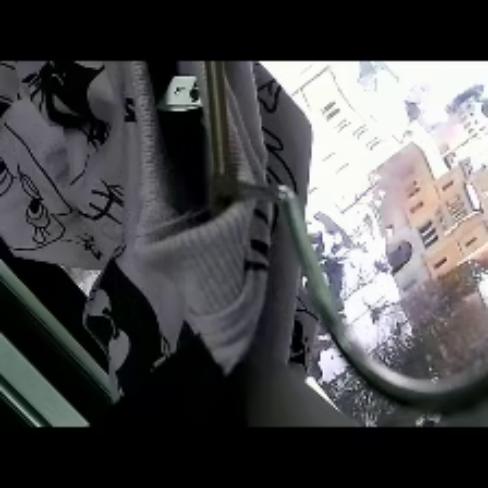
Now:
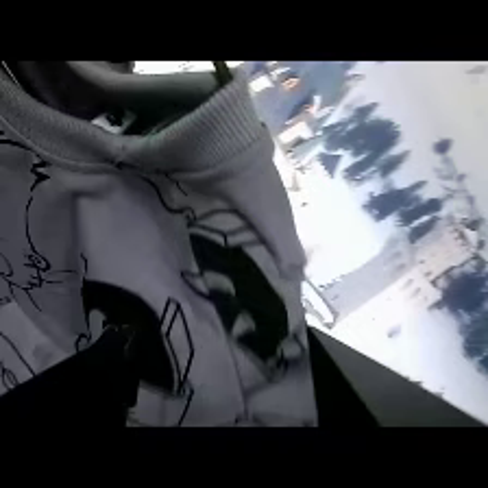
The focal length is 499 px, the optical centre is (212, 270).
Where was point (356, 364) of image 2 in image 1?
on the gripper
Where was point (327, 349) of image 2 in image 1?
on the gripper
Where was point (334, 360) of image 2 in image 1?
on the gripper
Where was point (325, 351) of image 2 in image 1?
on the gripper
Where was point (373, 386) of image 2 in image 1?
on the gripper
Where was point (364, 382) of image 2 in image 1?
on the gripper
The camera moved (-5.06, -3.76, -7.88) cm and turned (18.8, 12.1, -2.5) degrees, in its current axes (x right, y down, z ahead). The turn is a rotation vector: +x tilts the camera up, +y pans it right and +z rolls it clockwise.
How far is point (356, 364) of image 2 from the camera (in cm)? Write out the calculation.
Match in image 1: it moves with the camera, so can't triangulate
Depth ≈ 12.8 cm
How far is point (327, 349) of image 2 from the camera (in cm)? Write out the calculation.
Match in image 1: it moves with the camera, so can't triangulate
Depth ≈ 13.9 cm
